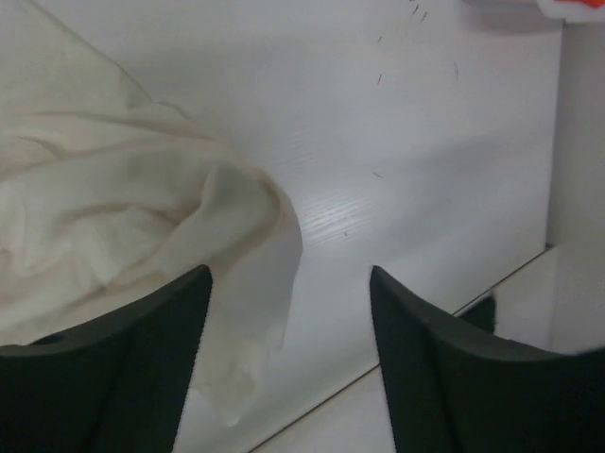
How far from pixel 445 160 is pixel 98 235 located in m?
0.381

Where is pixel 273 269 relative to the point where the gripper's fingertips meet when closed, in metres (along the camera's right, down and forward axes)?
(-0.021, 0.020, 0.198)

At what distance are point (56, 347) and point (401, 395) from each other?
8.4 centimetres

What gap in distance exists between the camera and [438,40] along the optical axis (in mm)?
397

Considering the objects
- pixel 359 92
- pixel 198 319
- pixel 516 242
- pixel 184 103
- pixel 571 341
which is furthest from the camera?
pixel 571 341

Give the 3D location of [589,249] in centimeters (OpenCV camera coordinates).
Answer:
(48.1, 3.3, 61.6)

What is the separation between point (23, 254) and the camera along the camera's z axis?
0.806 ft

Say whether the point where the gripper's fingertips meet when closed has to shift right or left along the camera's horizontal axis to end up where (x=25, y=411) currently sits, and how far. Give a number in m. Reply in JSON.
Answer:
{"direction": "left", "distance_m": 0.035}

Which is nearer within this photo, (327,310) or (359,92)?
(359,92)

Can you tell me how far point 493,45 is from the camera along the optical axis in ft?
1.467

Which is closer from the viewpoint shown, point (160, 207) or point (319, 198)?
point (160, 207)

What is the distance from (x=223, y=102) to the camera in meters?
0.292

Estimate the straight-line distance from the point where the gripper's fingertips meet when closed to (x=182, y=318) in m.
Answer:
0.048

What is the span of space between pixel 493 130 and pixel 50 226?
0.503 metres

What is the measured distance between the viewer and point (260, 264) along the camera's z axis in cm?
33.2

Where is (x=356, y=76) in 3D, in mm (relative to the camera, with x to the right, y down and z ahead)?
(52, -146, 353)

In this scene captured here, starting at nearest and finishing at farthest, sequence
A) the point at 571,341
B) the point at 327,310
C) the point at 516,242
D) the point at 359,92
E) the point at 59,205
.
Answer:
1. the point at 59,205
2. the point at 359,92
3. the point at 327,310
4. the point at 516,242
5. the point at 571,341

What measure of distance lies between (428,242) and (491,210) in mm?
132

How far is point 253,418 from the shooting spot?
0.387 m

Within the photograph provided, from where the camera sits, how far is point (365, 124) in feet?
1.219

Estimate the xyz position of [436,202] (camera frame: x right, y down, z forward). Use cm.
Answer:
(16.6, -3.4, 45.9)

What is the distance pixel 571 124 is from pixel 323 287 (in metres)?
0.487

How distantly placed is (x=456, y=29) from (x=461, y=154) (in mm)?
142

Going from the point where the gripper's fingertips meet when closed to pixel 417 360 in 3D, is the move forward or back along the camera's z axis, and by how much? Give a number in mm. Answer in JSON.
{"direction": "back", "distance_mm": 64}

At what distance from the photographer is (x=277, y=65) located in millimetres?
308

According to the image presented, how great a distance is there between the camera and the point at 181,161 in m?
0.286

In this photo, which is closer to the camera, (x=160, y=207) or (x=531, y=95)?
(x=160, y=207)
